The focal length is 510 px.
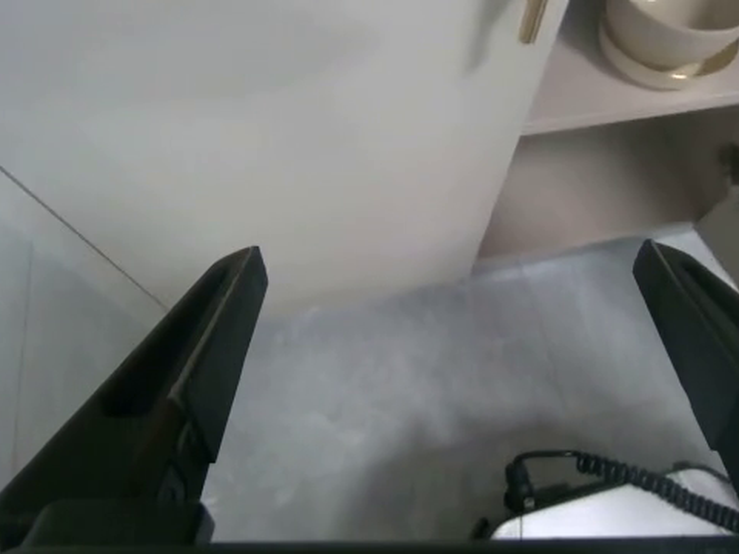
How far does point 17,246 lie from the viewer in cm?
39.9

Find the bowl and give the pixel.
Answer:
(681, 28)

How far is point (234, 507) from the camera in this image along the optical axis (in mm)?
696

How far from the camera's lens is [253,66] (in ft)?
0.914

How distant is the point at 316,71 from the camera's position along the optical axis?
0.959 ft

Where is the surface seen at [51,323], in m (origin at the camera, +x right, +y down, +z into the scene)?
(-0.268, 0.040, 0.447)

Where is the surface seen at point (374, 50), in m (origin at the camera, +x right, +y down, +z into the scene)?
(0.004, -0.128, 0.286)

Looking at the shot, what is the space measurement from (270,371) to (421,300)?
25.1 cm

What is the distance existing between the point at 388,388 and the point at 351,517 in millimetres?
182

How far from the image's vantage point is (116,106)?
283mm

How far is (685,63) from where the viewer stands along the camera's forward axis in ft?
1.346

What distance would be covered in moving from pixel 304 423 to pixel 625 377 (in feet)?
1.599

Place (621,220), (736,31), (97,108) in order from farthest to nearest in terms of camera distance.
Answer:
(621,220)
(736,31)
(97,108)

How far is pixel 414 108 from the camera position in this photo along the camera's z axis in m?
0.342

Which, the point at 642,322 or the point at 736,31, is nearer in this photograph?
the point at 736,31

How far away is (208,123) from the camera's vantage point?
31.4 centimetres

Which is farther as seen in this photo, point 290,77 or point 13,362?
point 13,362

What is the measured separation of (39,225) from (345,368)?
0.459 m
